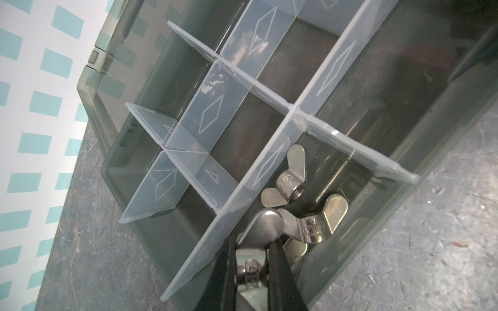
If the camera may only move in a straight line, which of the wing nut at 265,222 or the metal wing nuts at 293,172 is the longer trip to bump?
The metal wing nuts

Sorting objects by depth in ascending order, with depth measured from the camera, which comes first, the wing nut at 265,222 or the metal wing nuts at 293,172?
The wing nut

